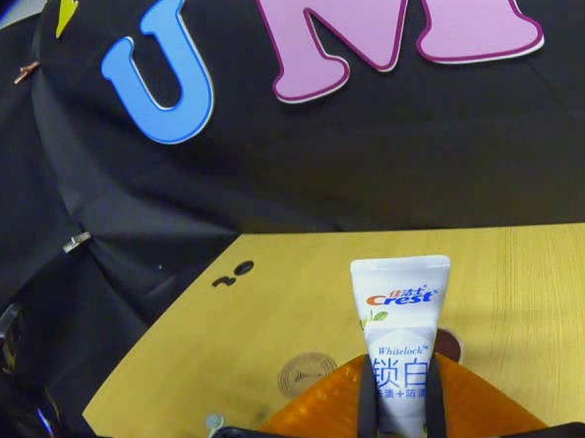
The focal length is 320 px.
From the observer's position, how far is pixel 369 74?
0.362 metres

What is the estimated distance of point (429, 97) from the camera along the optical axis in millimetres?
349

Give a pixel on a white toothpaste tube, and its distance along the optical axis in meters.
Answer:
(400, 317), 0.128 meters

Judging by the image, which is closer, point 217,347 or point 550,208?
point 550,208

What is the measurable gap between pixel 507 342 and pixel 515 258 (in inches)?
6.47

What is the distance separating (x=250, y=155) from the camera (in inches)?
22.73

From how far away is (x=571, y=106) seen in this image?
25.1 cm

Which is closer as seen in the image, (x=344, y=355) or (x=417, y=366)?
(x=417, y=366)

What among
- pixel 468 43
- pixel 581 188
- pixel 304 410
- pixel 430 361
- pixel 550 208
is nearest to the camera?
pixel 304 410

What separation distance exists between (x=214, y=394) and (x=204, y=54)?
593 millimetres

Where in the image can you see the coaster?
[449,346]

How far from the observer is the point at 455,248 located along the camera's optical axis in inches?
18.26

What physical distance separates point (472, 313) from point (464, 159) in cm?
24.7

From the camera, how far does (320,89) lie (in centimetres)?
40.8

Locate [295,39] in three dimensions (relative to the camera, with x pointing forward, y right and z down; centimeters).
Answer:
(36.4, -1.7, -26.8)

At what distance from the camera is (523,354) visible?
0.251 meters

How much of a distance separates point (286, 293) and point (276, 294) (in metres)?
0.024

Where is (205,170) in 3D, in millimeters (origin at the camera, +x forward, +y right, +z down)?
(668, -194, -115)

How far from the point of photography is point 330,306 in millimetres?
489
